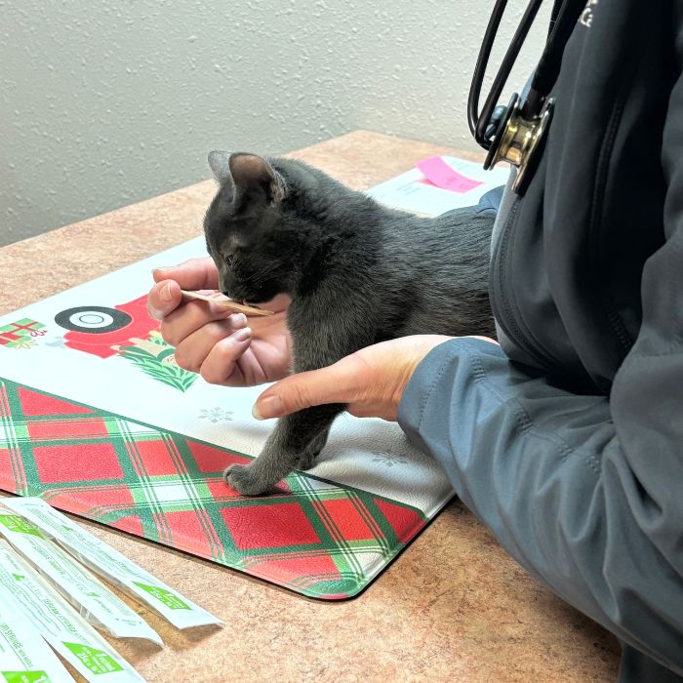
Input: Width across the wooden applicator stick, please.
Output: 0.007 meters.
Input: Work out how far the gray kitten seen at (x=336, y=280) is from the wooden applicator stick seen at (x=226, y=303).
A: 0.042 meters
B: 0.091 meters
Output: B
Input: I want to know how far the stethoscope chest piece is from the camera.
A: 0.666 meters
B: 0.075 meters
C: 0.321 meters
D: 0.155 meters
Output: A
